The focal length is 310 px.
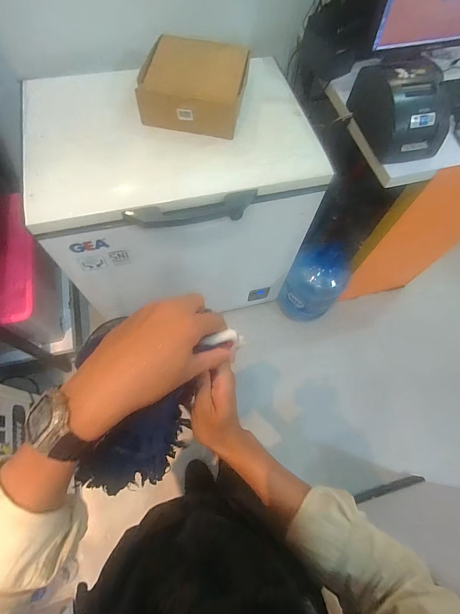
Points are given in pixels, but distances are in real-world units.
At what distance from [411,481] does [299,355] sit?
0.689 m

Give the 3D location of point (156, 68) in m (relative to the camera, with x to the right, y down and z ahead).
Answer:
(-0.197, -0.639, 0.833)

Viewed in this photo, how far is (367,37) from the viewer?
927 millimetres

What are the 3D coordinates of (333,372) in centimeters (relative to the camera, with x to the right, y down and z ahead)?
(51.0, 32.4, 156.1)

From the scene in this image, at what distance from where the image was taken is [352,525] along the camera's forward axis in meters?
0.353

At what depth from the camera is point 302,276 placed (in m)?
1.431

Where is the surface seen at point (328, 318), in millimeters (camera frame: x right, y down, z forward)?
(500, 55, 1600)

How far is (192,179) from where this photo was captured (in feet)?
2.769

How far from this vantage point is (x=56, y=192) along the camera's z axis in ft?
2.619

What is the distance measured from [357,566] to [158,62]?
1.114 metres

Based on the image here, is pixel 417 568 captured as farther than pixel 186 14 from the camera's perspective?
No

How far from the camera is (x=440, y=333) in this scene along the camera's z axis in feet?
4.777

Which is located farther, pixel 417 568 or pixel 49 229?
pixel 49 229

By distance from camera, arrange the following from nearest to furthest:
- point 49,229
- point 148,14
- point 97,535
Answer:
1. point 49,229
2. point 148,14
3. point 97,535

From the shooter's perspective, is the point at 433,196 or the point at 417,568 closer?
the point at 417,568

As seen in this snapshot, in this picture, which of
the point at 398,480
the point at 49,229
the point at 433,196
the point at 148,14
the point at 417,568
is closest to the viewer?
the point at 417,568

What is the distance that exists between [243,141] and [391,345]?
1.174 metres

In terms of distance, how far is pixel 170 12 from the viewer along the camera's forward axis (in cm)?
108.5

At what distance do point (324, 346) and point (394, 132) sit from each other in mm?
1035

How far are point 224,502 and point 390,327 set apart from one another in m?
1.364

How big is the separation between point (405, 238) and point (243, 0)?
4.172 ft

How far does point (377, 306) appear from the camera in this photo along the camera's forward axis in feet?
5.326

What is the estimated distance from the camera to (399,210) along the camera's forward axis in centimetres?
105.1
